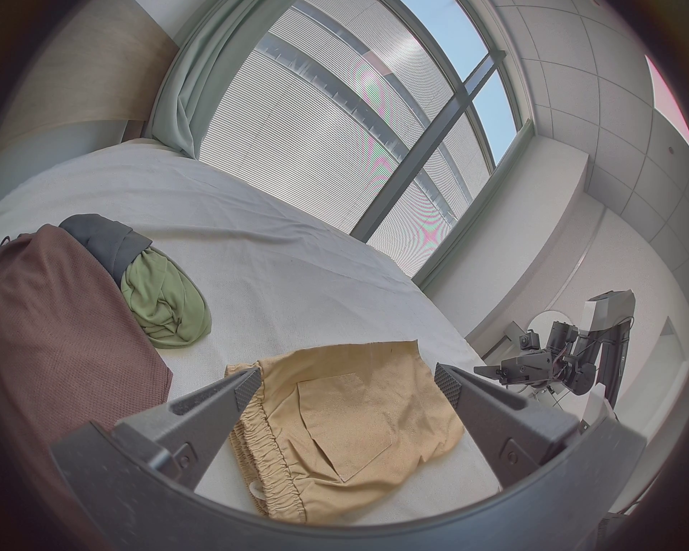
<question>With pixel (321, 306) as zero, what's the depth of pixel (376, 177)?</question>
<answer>0.911 meters.</answer>
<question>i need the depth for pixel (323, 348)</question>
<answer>0.224 meters.</answer>
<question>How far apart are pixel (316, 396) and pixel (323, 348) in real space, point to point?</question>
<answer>0.063 meters.</answer>
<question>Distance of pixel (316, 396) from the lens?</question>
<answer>0.205 meters.</answer>
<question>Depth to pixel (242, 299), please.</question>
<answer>0.288 meters.</answer>
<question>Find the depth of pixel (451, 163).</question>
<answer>1.353 meters.</answer>
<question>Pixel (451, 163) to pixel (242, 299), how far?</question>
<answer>1.850 meters.</answer>
